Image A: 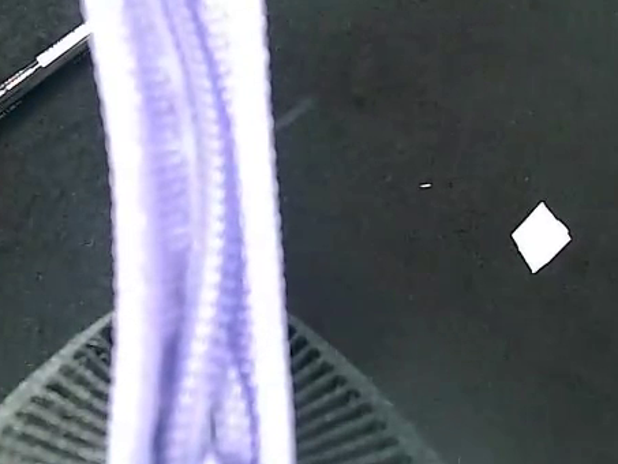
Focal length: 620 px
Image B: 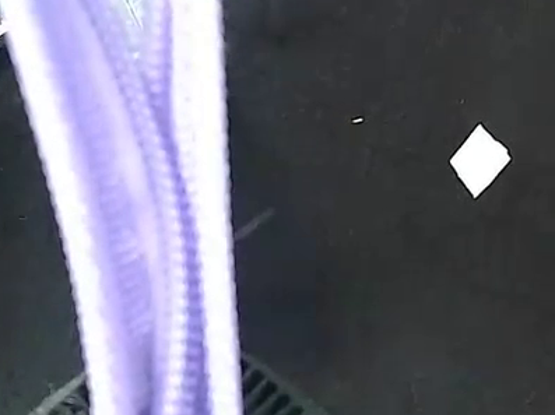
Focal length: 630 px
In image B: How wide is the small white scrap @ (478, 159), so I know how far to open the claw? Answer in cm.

My estimate is 2.2 cm.

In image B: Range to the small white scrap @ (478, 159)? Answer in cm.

The depth is 27.3 cm.

